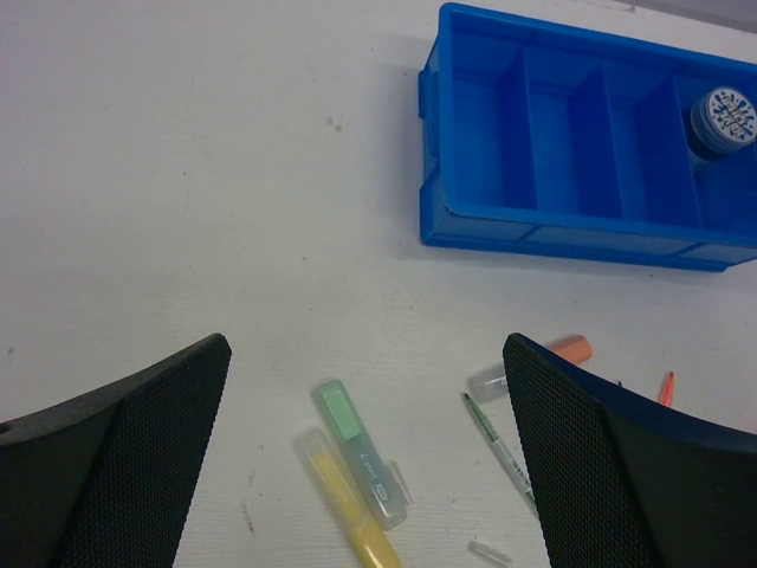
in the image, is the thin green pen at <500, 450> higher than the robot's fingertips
No.
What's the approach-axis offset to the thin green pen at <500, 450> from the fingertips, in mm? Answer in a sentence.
The forward distance from the fingertips along the tool axis to the thin green pen at <500, 450> is 73 mm.
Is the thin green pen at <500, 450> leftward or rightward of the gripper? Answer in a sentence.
Relative to the end effector, the thin green pen at <500, 450> falls on the right.
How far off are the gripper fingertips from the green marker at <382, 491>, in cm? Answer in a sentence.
The green marker at <382, 491> is located 24.5 cm from the end effector's fingertips.
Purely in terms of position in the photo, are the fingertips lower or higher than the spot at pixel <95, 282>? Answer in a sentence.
In the photo, the fingertips appear lower than the spot at pixel <95, 282>.
